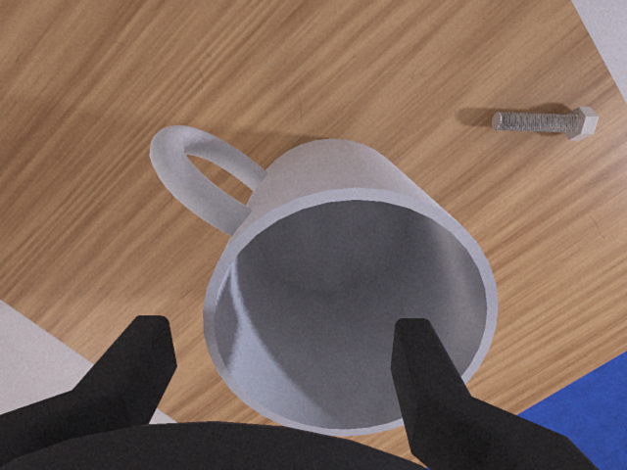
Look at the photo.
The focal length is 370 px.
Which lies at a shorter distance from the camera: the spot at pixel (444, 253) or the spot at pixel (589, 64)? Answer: spot at pixel (444, 253)
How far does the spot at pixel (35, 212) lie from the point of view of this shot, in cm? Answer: 18
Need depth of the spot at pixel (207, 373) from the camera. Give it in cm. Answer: 22
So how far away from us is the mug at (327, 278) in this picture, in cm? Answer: 19
